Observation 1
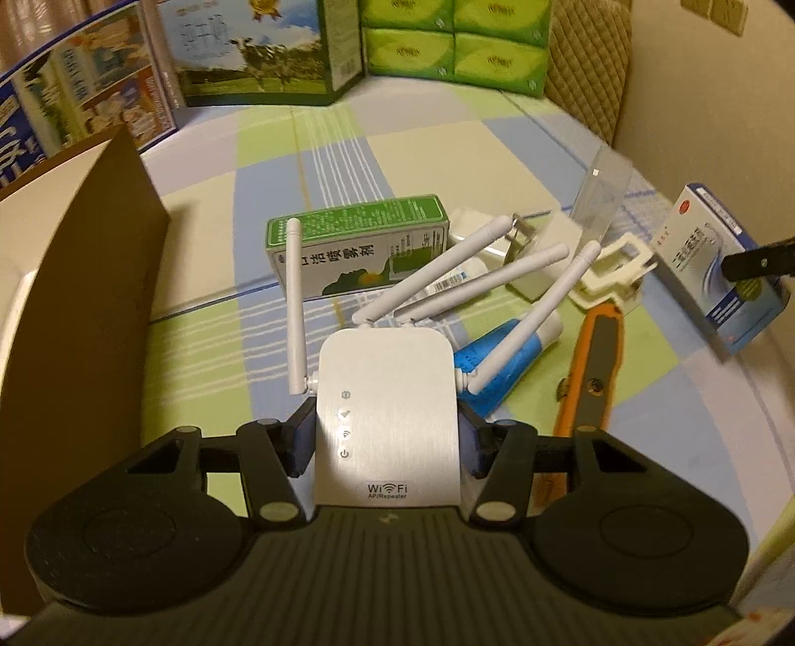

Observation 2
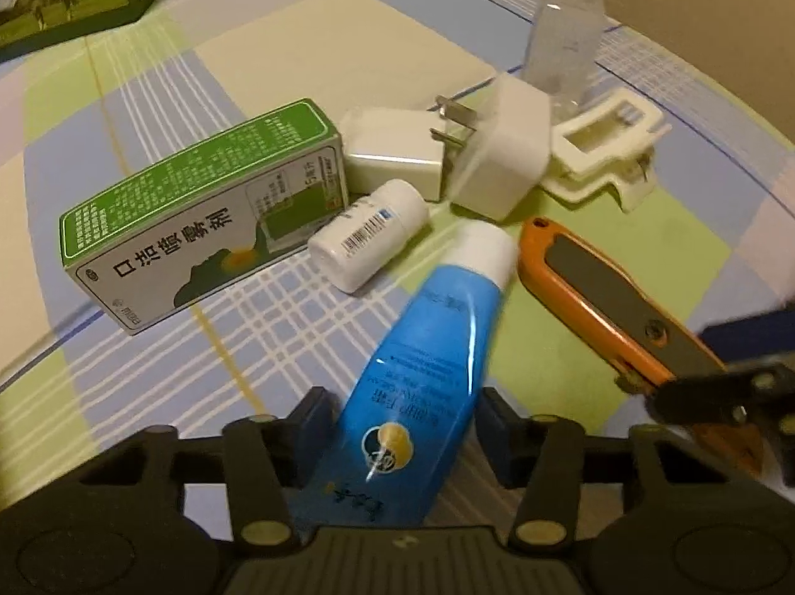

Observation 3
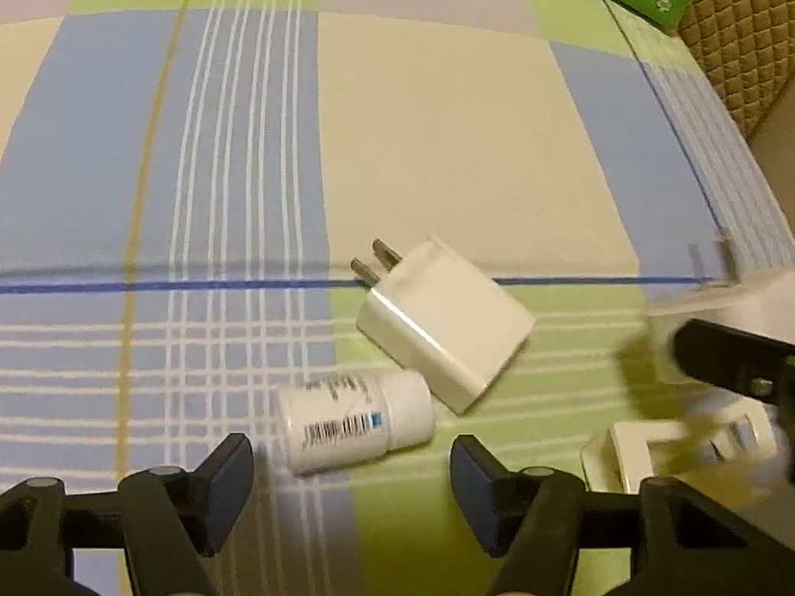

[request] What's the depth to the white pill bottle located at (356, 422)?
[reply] approx. 16.5 centimetres
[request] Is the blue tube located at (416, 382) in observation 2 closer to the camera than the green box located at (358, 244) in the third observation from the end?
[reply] yes
